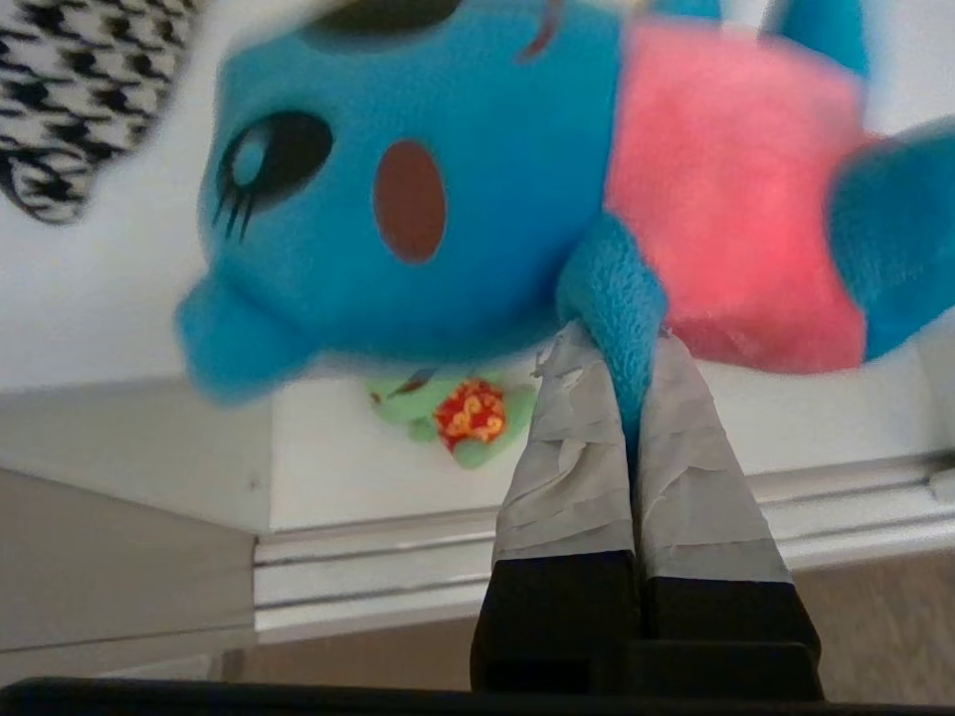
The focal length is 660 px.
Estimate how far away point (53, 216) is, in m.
0.259
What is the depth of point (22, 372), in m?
0.244
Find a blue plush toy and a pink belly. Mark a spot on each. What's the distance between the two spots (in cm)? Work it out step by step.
Blue plush toy: at (506, 167), depth ≈ 11.5 cm
Pink belly: at (740, 107), depth ≈ 11.8 cm
Difference across the image ≈ 4.3 cm
Depth difference = 11.8 − 11.5 = 0.3 cm
Distance = √(difference across the image² + depth difference²) = √(4.3² + 0.3²) = 4.3 cm
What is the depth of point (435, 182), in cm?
11.5
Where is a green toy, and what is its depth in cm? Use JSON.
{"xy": [458, 409], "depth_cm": 67.7}
